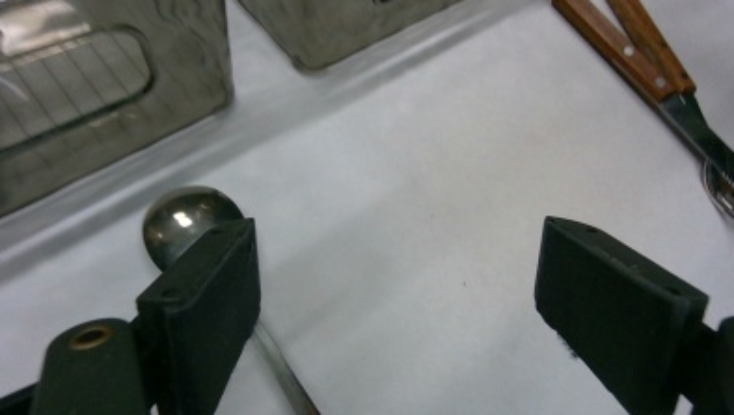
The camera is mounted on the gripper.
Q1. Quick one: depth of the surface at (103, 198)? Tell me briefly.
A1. I'd say 15.9 cm.

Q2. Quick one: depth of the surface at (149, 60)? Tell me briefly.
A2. I'd say 13.7 cm.

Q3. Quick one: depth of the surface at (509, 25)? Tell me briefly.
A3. I'd say 25.8 cm.

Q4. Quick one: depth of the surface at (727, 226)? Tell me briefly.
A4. I'd say 22.1 cm.

